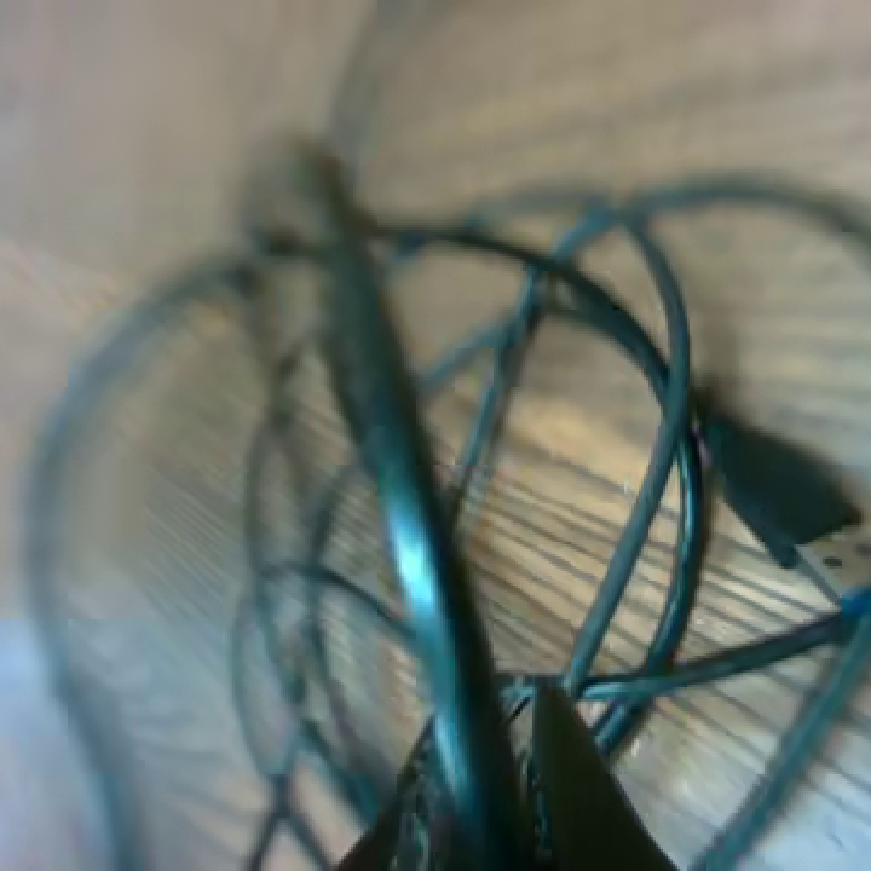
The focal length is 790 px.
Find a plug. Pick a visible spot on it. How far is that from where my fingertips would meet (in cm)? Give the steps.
Where the fingertips would meet: pixel (524, 720), depth ≈ 9.5 cm
Plug: pixel (787, 497), depth ≈ 15.1 cm
Forward = object depth − fingertip depth = 15.1 − 9.5 = 5.6 cm
Right of the fingertips ≈ 5.1 cm
Down from the fingertips ≈ -2.2 cm
Distance = √(forward² + right² + down²) = √(5.6² + 5.1² + (-2.2)²) = 7.9 cm
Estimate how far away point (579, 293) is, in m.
0.198
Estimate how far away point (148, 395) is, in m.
0.375
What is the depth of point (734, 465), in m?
0.158
